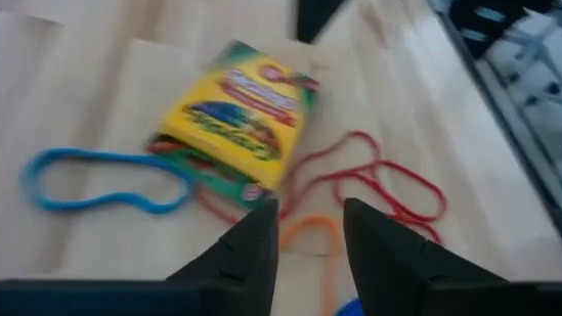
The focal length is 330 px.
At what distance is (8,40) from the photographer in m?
0.191

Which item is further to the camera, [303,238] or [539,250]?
[539,250]

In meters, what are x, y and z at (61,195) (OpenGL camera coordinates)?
(-0.102, -0.018, -0.154)

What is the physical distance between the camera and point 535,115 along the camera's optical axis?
2.226m

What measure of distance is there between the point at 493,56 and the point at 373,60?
280.1 centimetres

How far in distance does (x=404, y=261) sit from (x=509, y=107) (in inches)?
102.27

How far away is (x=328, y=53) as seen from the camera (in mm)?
285

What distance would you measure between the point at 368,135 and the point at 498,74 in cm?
268.7

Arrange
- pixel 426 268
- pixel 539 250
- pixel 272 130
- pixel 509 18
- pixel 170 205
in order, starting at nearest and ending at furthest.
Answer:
pixel 426 268, pixel 170 205, pixel 272 130, pixel 539 250, pixel 509 18

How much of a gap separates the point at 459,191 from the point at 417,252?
7.79 inches

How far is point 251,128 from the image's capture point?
0.633 feet

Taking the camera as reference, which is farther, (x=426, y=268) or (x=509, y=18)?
(x=509, y=18)

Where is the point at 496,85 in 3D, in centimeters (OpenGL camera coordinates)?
(151.5, 51.0, -228.7)

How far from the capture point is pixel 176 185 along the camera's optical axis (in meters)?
0.174

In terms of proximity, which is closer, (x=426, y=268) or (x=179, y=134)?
(x=426, y=268)

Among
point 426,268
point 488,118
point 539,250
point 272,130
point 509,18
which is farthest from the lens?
point 509,18

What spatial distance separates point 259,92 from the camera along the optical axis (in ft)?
0.698

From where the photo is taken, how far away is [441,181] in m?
0.239

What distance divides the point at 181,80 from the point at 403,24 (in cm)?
26.9

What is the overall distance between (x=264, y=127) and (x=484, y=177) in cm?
18.4

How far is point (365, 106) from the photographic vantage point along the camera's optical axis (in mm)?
260

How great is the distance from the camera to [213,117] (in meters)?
0.189

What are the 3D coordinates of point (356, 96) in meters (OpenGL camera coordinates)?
(0.061, 0.049, -0.264)
